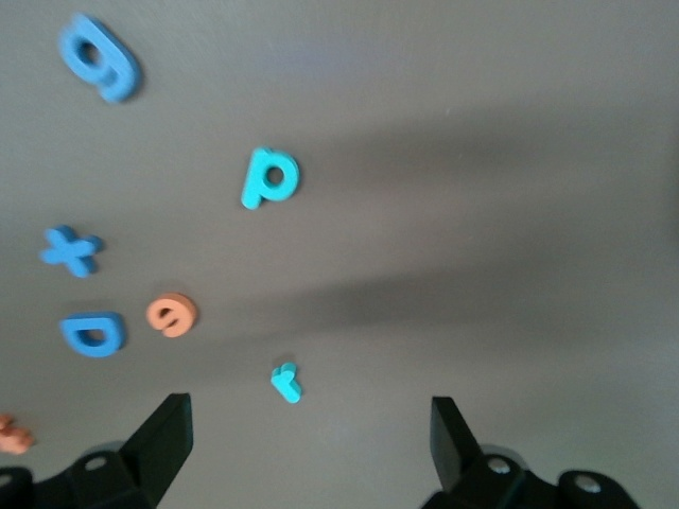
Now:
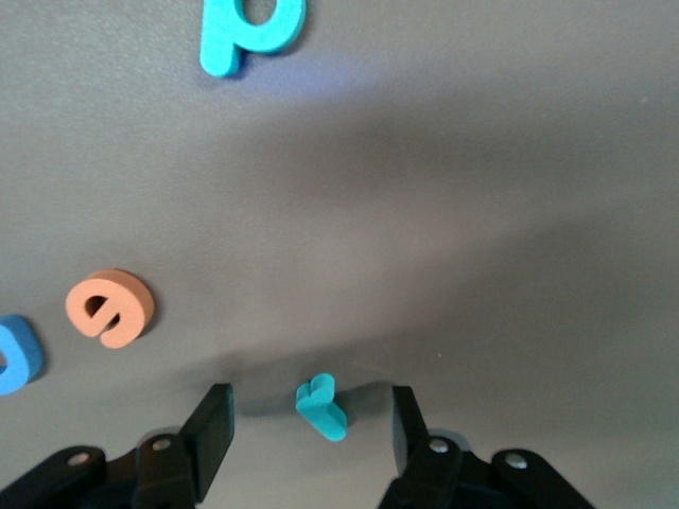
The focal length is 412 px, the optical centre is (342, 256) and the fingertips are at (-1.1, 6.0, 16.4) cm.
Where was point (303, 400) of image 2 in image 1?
[275, 377]
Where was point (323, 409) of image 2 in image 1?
[286, 384]
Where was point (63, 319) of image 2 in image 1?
[141, 318]
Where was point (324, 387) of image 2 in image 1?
[288, 371]
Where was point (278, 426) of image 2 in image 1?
[259, 391]
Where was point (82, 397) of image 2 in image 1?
[145, 362]
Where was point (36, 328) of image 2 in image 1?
[125, 321]
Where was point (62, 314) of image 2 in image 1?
[141, 315]
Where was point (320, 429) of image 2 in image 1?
[284, 396]
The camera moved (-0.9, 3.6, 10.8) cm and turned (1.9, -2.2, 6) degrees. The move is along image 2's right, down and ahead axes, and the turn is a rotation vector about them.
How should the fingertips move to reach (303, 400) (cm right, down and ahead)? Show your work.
In image 1: (275, 377)
Lens distortion: small
With the camera's turn undone = (275, 377) rotated by (-1.9, 2.2, -6) degrees = (304, 397)
Disparity in y = 397 - 400 = -3 px, too small to triangulate
Depth by eye ~ 15.1 cm
Right of the camera = (x - centre x) * depth / focal length = (303 - 342) * 15.1 / 412 = -1.4 cm
Down from the camera = (y - centre y) * depth / focal length = (400 - 256) * 15.1 / 412 = 5.3 cm
From the fingertips = (right, down, depth) - fingertips = (-1.4, 5.3, 15.1) - (-1.1, 6.0, 16.4) = (-0.3, -0.7, -1.3) cm
Between the fingers? yes
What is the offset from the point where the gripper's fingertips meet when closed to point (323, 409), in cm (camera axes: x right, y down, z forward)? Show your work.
In image 1: (286, 384)
Lens distortion: small
With the camera's turn undone = (286, 384) rotated by (-1.9, 2.2, -6) degrees = (316, 403)
Disparity in x = 316 - 323 = -7 px, too small to triangulate
Depth by eye ~ 15.2 cm
Right of the camera = (x - centre x) * depth / focal length = (323 - 342) * 15.2 / 412 = -0.7 cm
Down from the camera = (y - centre y) * depth / focal length = (409 - 256) * 15.2 / 412 = 5.6 cm
From the fingertips = (right, down, depth) - fingertips = (-0.7, 5.6, 15.2) - (-1.1, 6.0, 16.4) = (0.4, -0.4, -1.2) cm
Between the fingers? yes
